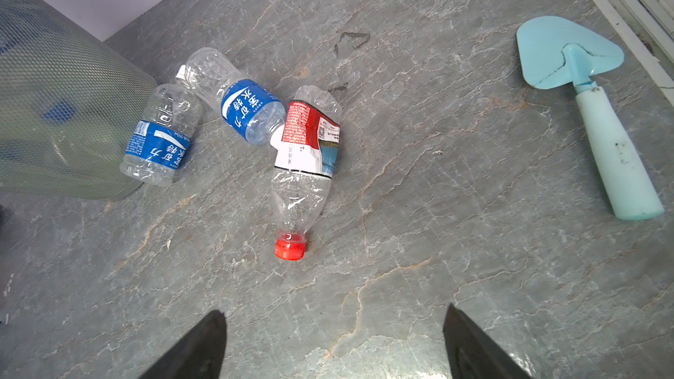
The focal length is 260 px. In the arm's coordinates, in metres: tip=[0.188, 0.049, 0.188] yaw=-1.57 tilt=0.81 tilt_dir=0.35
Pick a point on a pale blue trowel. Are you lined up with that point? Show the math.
Pale blue trowel: pixel (564, 52)
Spot straight below the gripper: (393, 280)
Error right in the picture ≈ 0.165 m
Error up in the picture ≈ 0.182 m
Picture right, in the arm's axes = (cos(yaw), sin(yaw)) = (cos(-1.57), sin(-1.57)) = (0.001, -1.000)
Picture up, in the arm's axes = (-sin(yaw), cos(yaw)) = (1.000, 0.001)
Move = error right × picture right + error up × picture up = 0.165 × (0.001, -1.000) + 0.182 × (1.000, 0.001) = (0.182, -0.165) m
New position = tip + move = (0.188, 0.049) + (0.182, -0.165) = (0.370, -0.116) m
Length of the move = √(0.182² + (-0.165)²) = 0.246 m
Lined up (within 0.02 m)? 0.246 ≥ 0.02, so no
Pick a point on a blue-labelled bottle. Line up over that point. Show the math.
Blue-labelled bottle: pixel (248, 106)
Spot straight below the gripper: (393, 280)
Error right in the picture ≈ -0.144 m
Error up in the picture ≈ 0.177 m
Picture right, in the arm's axes = (cos(yaw), sin(yaw)) = (cos(-1.57), sin(-1.57)) = (0.001, -1.000)
Picture up, in the arm's axes = (-sin(yaw), cos(yaw)) = (1.000, 0.001)
Move = error right × picture right + error up × picture up = -0.144 × (0.001, -1.000) + 0.177 × (1.000, 0.001) = (0.177, 0.144) m
New position = tip + move = (0.188, 0.049) + (0.177, 0.144) = (0.365, 0.193) m
Length of the move = √(0.177² + 0.144²) = 0.228 m
Lined up already (within 0.02 m)? 0.228 ≥ 0.02, so no
